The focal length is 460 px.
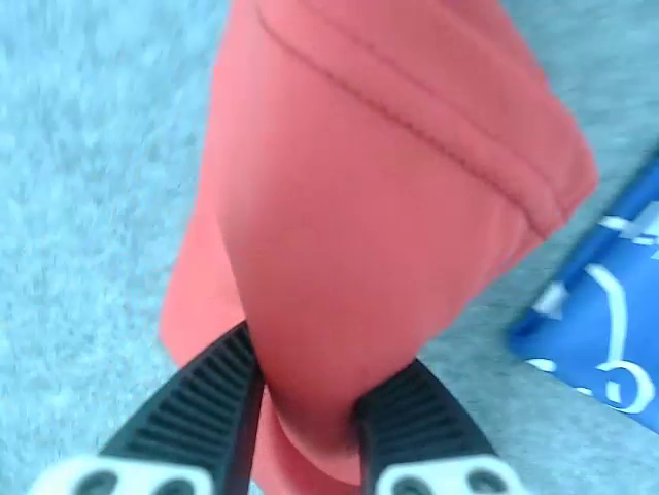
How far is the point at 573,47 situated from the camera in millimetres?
196

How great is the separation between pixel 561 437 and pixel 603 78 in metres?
0.175

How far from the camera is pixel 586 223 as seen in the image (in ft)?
0.702

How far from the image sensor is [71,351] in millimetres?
246

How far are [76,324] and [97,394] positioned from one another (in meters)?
0.040

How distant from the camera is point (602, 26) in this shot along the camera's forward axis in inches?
7.61

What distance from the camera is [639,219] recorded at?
19.7 cm

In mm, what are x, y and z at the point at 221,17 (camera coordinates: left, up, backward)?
(51, 100, -201)

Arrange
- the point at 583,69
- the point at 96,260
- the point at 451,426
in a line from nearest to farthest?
1. the point at 451,426
2. the point at 583,69
3. the point at 96,260

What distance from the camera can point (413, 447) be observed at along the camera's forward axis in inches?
3.34

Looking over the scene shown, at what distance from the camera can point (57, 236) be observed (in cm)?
23.1

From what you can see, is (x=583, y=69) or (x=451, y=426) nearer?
(x=451, y=426)

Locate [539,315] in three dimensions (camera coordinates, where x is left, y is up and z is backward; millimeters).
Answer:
(-94, -32, -219)

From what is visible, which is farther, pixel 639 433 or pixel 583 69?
pixel 639 433

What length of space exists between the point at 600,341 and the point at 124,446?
20.2 centimetres

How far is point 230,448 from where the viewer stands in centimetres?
8.5

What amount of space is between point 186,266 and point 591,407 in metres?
0.214
